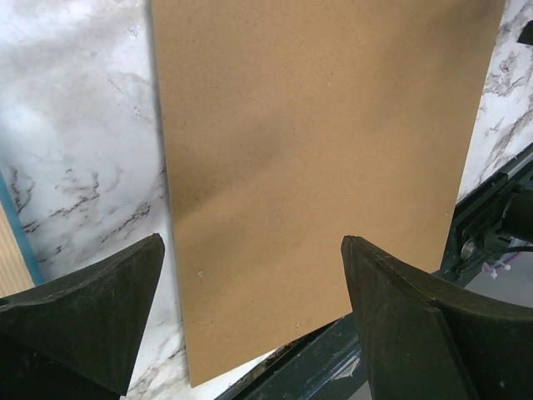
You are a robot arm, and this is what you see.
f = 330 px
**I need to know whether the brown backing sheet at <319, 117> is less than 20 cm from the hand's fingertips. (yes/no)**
yes

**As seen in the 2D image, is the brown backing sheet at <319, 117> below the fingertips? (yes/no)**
no

